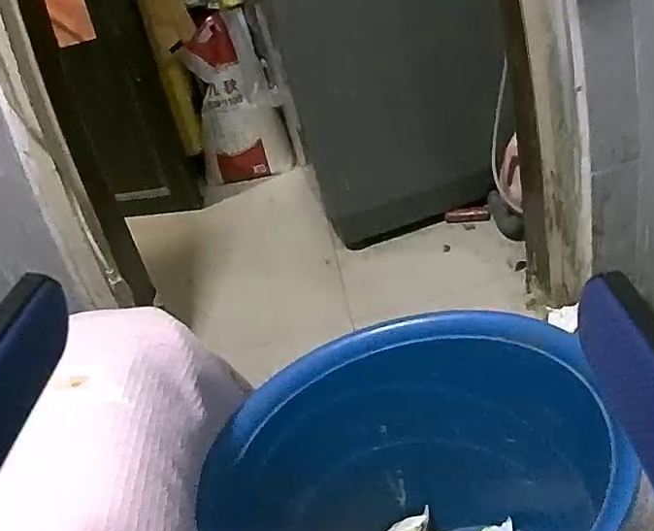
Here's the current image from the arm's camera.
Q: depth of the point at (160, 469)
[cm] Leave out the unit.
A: 29.7
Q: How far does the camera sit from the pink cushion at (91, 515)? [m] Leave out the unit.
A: 0.251
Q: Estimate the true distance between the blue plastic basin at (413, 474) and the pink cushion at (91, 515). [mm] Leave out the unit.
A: 335
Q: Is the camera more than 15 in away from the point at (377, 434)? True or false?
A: True.
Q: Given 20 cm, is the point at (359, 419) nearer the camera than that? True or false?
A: False.
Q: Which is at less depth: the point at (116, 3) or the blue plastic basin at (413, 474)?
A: blue plastic basin at (413, 474)
